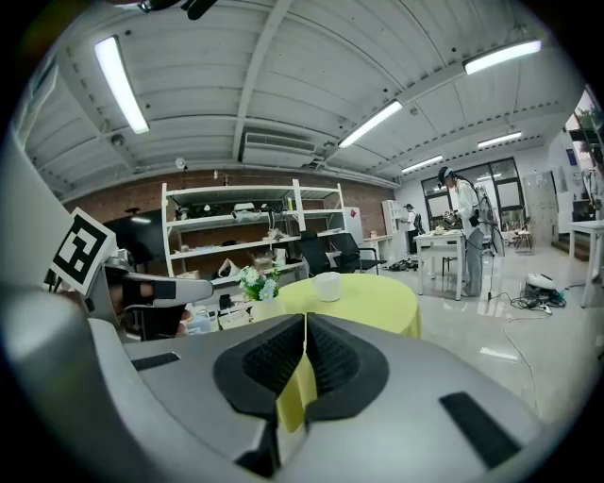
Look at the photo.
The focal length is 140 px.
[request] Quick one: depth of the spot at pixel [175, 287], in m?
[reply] 0.127 m.
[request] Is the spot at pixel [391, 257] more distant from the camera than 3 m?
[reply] Yep.
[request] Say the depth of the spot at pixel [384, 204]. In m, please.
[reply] 5.213 m.
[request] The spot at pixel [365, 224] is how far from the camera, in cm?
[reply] 469.7 cm.
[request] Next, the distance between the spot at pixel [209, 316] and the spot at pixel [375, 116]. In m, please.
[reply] 3.817 m.
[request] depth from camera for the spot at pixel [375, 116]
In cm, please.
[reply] 166.4 cm.
